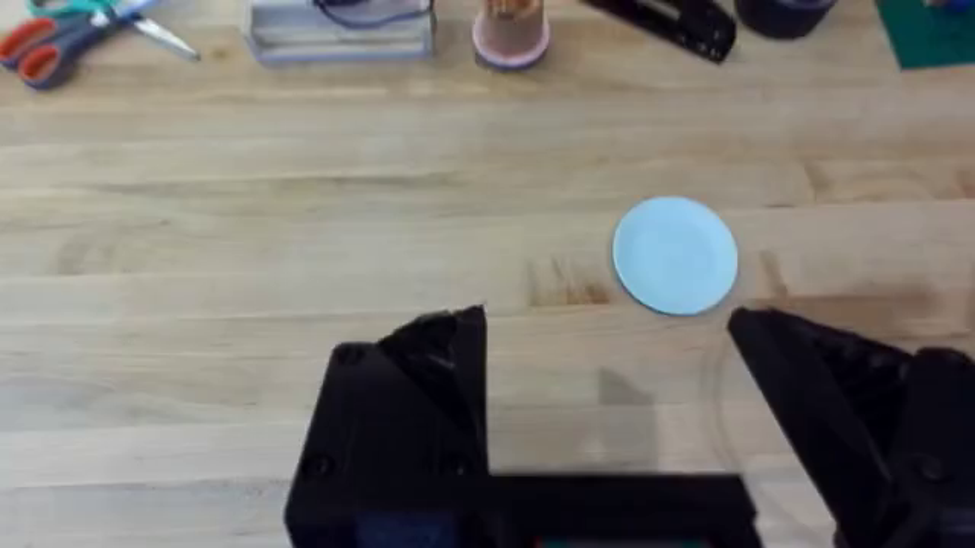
The span of the pale sky blue plate from edge to edge is 12 cm.
